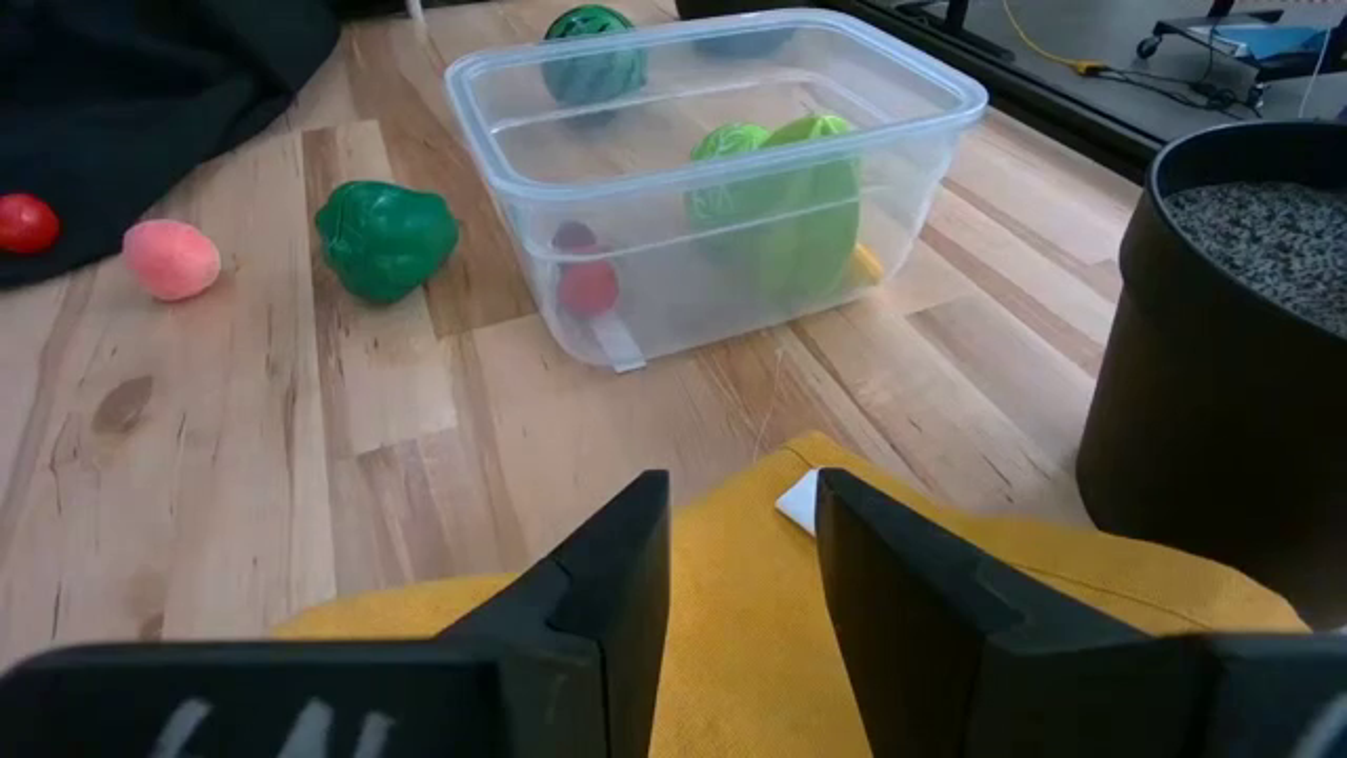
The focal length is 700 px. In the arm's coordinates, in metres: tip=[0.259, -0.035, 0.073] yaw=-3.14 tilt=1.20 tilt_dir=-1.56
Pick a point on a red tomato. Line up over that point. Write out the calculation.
Red tomato: at (30, 228)
Going straight down, the gripper lands at: (732, 717)
Offset right in the image ≈ -0.295 m
Offset up in the image ≈ 0.194 m
Image right, in the arm's axes = (cos(yaw), sin(yaw)) = (cos(-3.14), sin(-3.14)) = (-1.000, -0.002)
Image up, in the arm's axes = (-sin(yaw), cos(yaw)) = (0.002, -1.000)
Move = offset right × image right + offset up × image up = -0.295 × (-1.000, -0.002) + 0.194 × (0.002, -1.000) = (0.295, -0.193) m
Target = tip + move = (0.259, -0.035) + (0.295, -0.193) = (0.554, -0.228) m
Distance to move = √(0.295² + (-0.193)²) = 0.353 m
Lined up before moving (within 0.02 m)? 0.353 ≥ 0.02, so no
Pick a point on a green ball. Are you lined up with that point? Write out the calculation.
Green ball: at (596, 76)
Going straight down, the gripper lands at: (732, 717)
Offset right in the image ≈ -0.048 m
Offset up in the image ≈ 0.229 m
Image right, in the arm's axes = (cos(yaw), sin(yaw)) = (cos(-3.14), sin(-3.14)) = (-1.000, -0.002)
Image up, in the arm's axes = (-sin(yaw), cos(yaw)) = (0.002, -1.000)
Move = offset right × image right + offset up × image up = -0.048 × (-1.000, -0.002) + 0.229 × (0.002, -1.000) = (0.048, -0.229) m
Target = tip + move = (0.259, -0.035) + (0.048, -0.229) = (0.307, -0.264) m
Distance to move = √(0.048² + (-0.229)²) = 0.234 m
Lined up (within 0.02 m)? 0.234 ≥ 0.02, so no
